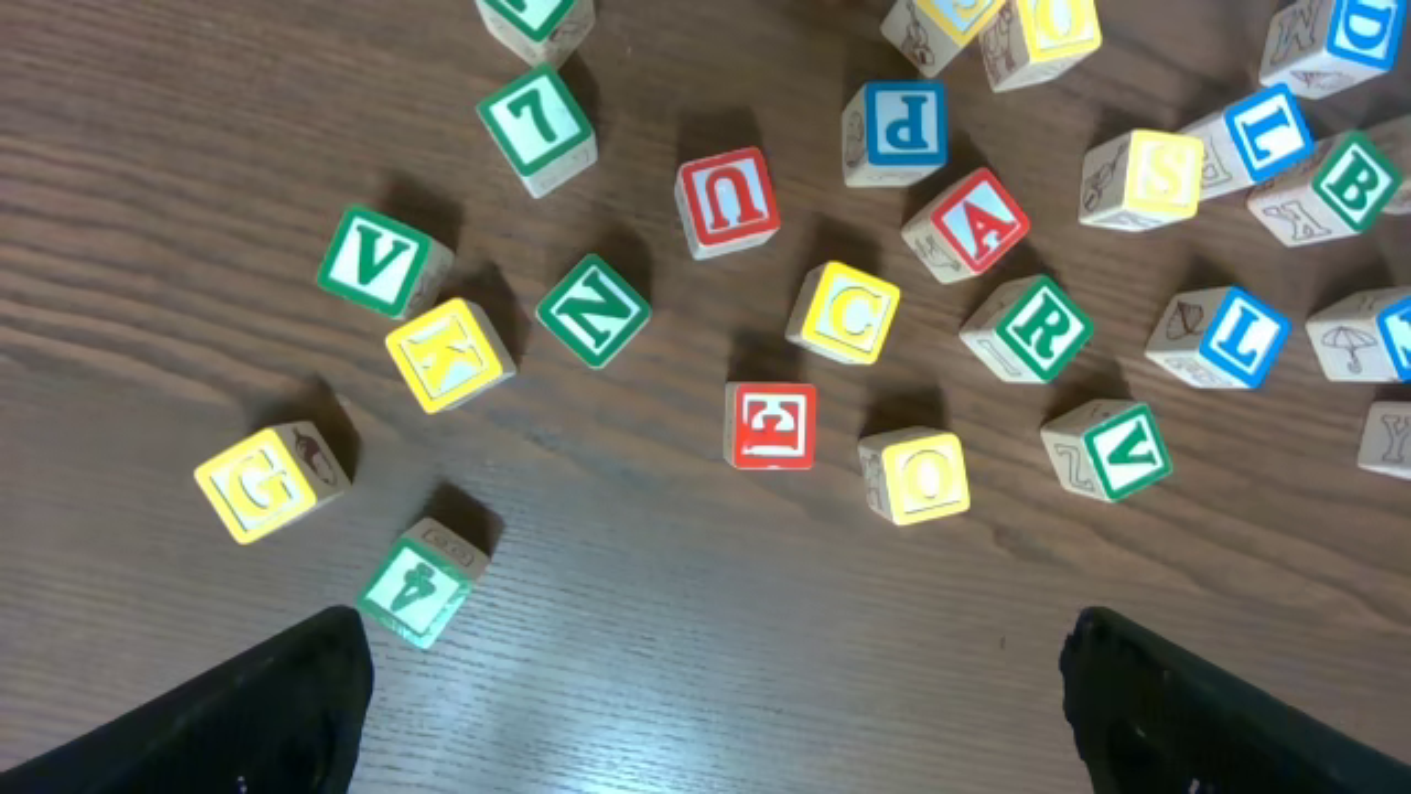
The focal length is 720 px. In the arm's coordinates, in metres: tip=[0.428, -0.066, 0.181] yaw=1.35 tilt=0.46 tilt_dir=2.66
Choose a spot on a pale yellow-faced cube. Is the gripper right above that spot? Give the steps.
Pale yellow-faced cube: pixel (913, 459)
Where the gripper would land: (645, 478)
Offset right in the picture ~ 0.095 m
Offset up in the picture ~ 0.010 m
Picture right, in the arm's axes = (cos(yaw), sin(yaw)) = (cos(1.35), sin(1.35)) = (0.219, 0.976)
Picture up, in the arm's axes = (-sin(yaw), cos(yaw)) = (-0.976, 0.219)
Move = offset right * picture right + offset up * picture up = 0.095 * (0.219, 0.976) + 0.010 * (-0.976, 0.219) = (0.011, 0.095) m
New position = tip + move = (0.428, -0.066) + (0.011, 0.095) = (0.439, 0.029) m
Distance to move = sqrt(0.011**2 + 0.095**2) = 0.096 m
Lined up (within 0.02 m)? 0.096 >= 0.02, so no
